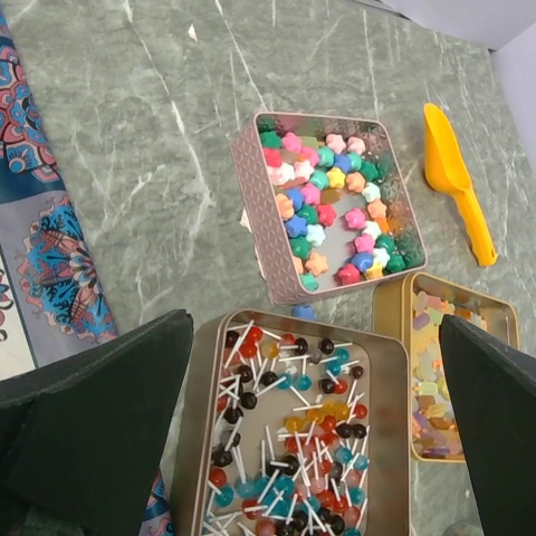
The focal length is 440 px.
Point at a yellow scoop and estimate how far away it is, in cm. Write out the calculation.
Position in the image: (447, 172)
Edges: (424, 112), (480, 264)
Span in pixels = sqrt((480 - 424)**2 + (264 - 112)**2) = 162 px
Real span ~ 21.7 cm
Depth = focal length * real span / span in pixels = 440 * 21.7 / 162 = 58.9 cm
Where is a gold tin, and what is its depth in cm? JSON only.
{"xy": [392, 296], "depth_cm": 45.3}
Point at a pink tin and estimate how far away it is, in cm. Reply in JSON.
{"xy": [285, 287], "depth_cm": 38.3}
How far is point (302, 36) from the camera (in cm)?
51.7
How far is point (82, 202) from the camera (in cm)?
32.8
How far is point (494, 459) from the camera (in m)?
0.100
